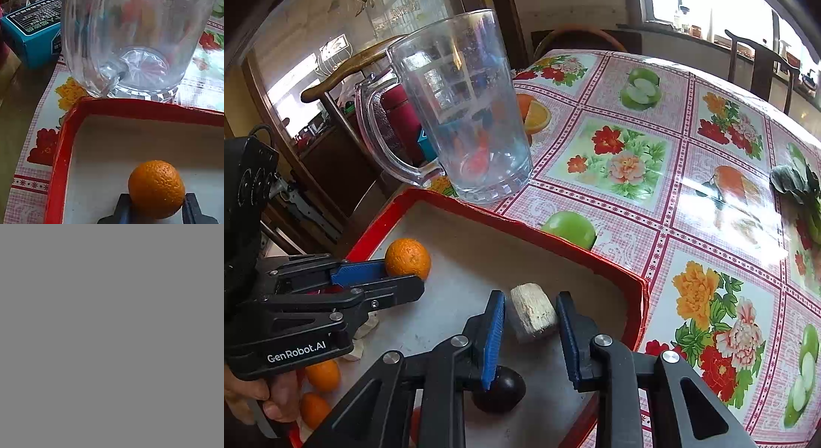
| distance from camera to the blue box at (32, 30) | 18.5 cm |
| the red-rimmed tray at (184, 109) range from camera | 13.7 cm |
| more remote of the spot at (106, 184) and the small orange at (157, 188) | the spot at (106, 184) |
